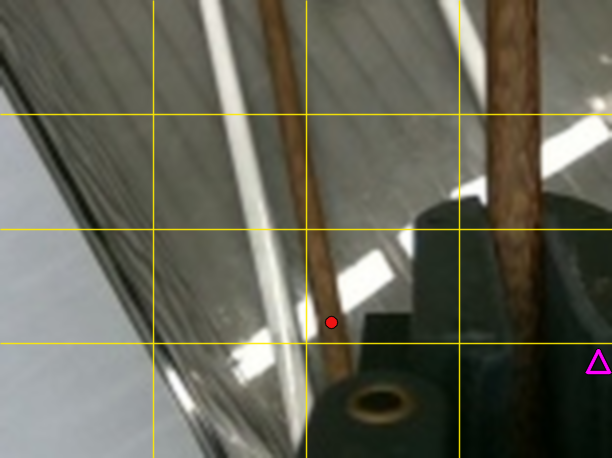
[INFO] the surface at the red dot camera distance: 22.0 cm
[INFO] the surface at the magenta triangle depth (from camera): 7.4 cm
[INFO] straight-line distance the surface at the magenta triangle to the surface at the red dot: 14.8 cm
